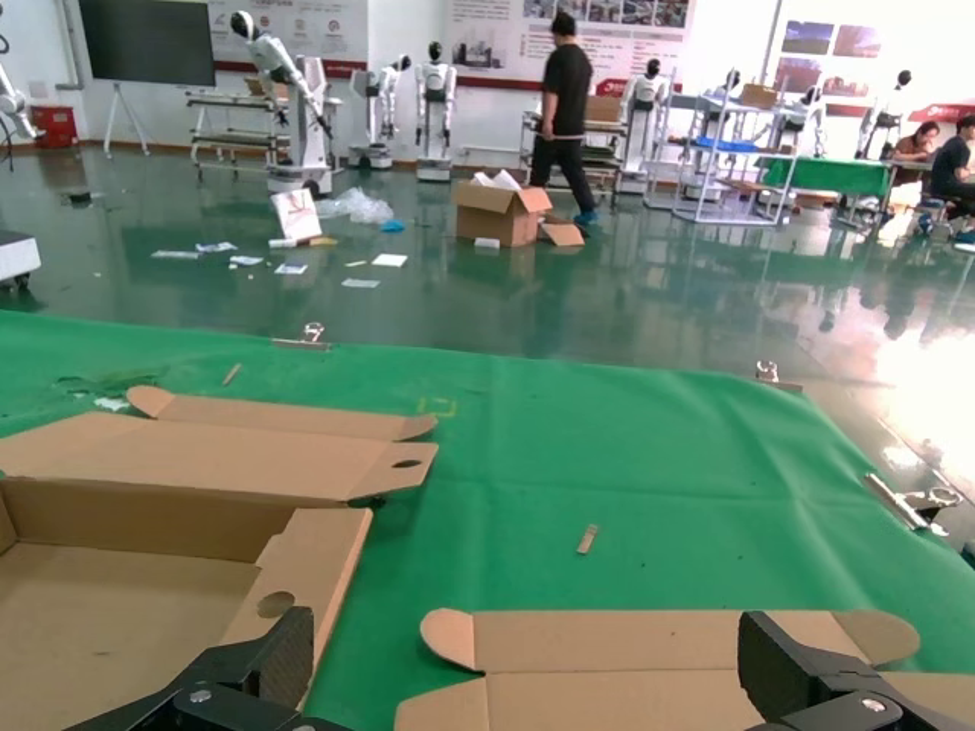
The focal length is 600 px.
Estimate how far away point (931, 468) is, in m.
2.08
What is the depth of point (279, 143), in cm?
564.3
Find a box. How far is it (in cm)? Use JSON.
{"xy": [498, 213], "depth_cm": 412.2}
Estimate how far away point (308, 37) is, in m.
5.74
